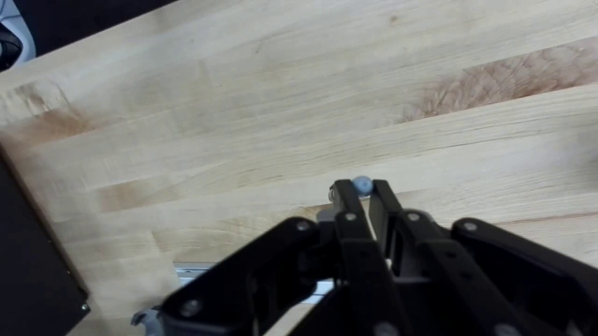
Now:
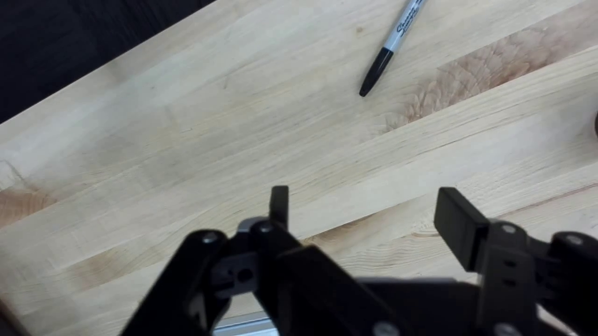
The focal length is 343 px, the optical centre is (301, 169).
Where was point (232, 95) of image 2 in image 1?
[263, 61]
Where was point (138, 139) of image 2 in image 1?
[172, 86]
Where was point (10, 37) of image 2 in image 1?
out of view
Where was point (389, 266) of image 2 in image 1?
hidden
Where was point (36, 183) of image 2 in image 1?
[80, 109]
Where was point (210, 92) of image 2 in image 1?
[243, 54]
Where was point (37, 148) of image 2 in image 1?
[84, 78]
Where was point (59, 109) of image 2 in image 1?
[107, 46]
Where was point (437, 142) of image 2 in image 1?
[448, 141]
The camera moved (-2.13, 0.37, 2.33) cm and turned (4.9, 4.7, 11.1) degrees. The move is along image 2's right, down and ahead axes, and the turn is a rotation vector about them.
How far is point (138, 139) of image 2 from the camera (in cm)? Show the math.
Match in image 1: (172, 86)
Lens distortion: small
Corrected for the turn = (172, 86) rotated by (-4.9, -4.7, -11.1) degrees = (130, 143)
Disparity in x = 130 - 138 = -8 px, too small to triangulate
Depth ≈ 39.4 cm
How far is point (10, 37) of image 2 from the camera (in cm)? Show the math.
Match in image 1: out of view, so can't triangulate
Depth ≈ 126.2 cm
